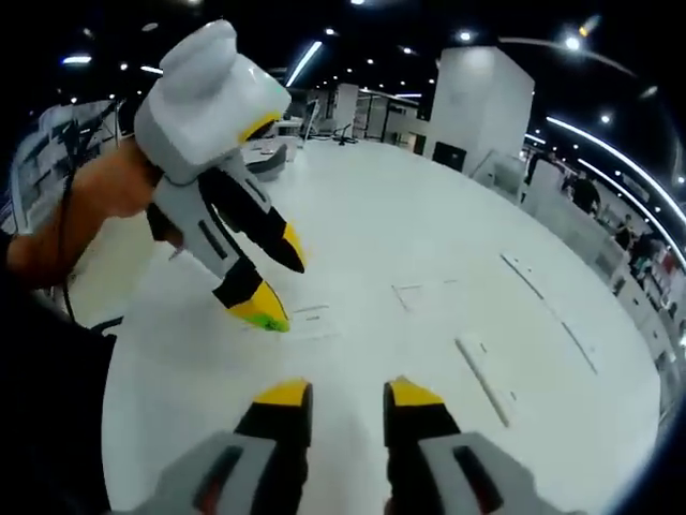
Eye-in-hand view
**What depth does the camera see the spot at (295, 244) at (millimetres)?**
190 millimetres.

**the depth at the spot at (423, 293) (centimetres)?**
23.7 centimetres.

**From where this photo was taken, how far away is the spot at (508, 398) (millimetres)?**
138 millimetres.

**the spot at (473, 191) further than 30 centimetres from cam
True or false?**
True.

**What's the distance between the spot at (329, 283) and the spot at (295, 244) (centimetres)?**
6.1 centimetres.

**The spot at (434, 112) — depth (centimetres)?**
232.2 centimetres.

